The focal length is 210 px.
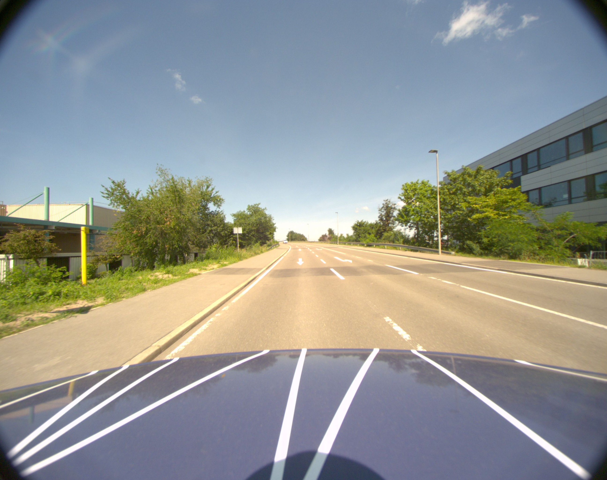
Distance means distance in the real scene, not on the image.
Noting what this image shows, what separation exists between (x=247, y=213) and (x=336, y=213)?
878 inches

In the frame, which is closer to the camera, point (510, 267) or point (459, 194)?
point (510, 267)

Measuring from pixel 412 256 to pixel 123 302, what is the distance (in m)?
17.9

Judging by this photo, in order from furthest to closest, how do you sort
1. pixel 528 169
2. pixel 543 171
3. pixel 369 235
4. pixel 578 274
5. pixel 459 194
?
1. pixel 369 235
2. pixel 528 169
3. pixel 543 171
4. pixel 459 194
5. pixel 578 274

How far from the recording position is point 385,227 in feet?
109

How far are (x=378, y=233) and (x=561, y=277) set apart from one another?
29.3 m

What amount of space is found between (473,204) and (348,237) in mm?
35359

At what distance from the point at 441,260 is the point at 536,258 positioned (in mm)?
4252

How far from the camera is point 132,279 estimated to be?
888 centimetres

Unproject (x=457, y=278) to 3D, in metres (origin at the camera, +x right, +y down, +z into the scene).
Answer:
(6.03, 1.42, 8.44)

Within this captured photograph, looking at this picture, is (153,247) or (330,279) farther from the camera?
(153,247)

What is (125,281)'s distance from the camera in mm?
7895

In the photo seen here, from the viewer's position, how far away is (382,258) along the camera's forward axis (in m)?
17.8

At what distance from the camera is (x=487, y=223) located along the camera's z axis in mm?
14771

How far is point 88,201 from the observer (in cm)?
2629

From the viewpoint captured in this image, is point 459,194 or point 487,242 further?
point 459,194

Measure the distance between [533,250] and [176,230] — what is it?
1998cm

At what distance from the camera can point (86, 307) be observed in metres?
5.17

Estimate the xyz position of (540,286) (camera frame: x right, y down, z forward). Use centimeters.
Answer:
(746, 139, 673)

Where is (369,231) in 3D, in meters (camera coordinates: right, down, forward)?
(12.85, -2.10, 42.15)

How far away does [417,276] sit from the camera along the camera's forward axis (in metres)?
9.14

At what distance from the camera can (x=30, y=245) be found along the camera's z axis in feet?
50.1

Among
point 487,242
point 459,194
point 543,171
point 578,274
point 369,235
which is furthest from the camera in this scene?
point 369,235
